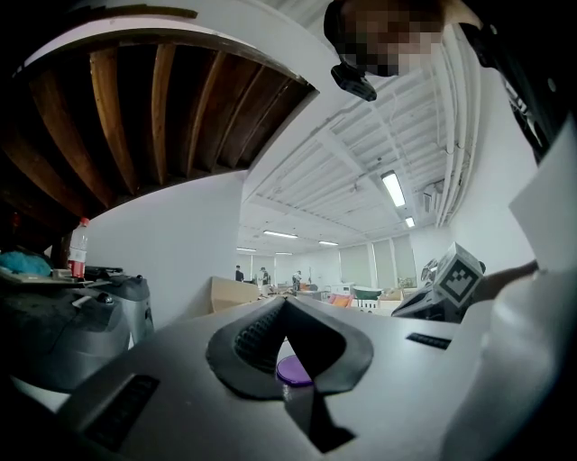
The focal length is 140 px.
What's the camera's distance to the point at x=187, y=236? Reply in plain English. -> The distance from the camera to the point at x=187, y=236 is 1.14m.
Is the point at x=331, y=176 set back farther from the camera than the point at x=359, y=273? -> no
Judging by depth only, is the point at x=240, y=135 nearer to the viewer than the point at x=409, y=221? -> yes
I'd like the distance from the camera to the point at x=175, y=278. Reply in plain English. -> The point at x=175, y=278 is at a depth of 0.99m.
